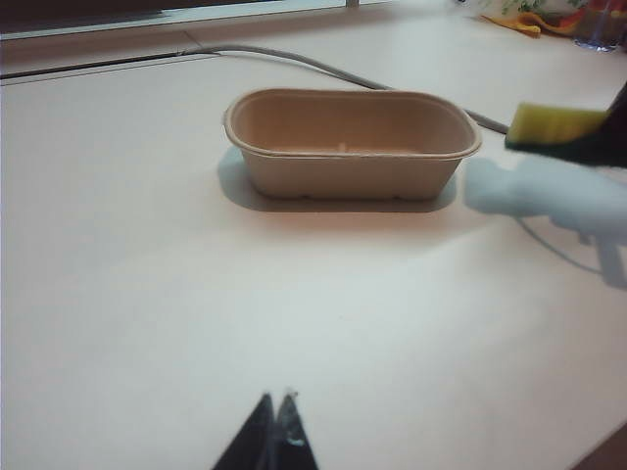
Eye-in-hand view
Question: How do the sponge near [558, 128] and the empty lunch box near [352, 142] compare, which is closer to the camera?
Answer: The sponge.

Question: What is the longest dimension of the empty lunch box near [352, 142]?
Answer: 17.1 centimeters.

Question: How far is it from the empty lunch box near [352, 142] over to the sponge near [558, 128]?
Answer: 15.7 centimeters.

